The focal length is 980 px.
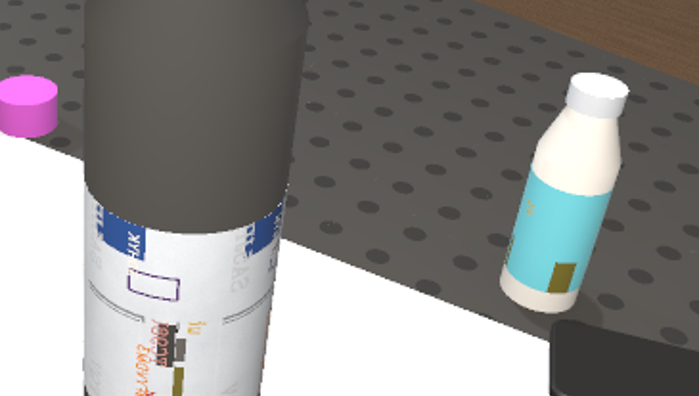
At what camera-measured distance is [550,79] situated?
91.4 centimetres

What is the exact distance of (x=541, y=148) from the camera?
1.945ft

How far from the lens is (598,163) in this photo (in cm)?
57.8

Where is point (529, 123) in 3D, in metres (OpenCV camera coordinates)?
(0.144, -0.062, 0.838)

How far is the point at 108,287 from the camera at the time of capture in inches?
16.09

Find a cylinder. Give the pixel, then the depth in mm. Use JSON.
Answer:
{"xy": [25, 106], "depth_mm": 694}

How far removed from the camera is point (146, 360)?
1.379 ft

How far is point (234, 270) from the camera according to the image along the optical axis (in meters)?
0.403

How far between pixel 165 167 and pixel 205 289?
0.062 metres

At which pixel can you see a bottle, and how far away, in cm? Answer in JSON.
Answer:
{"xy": [565, 196], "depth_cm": 58.8}

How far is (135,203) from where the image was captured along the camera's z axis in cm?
37.8

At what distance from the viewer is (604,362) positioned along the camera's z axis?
0.590 m

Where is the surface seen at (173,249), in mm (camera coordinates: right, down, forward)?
(-69, 21, 387)
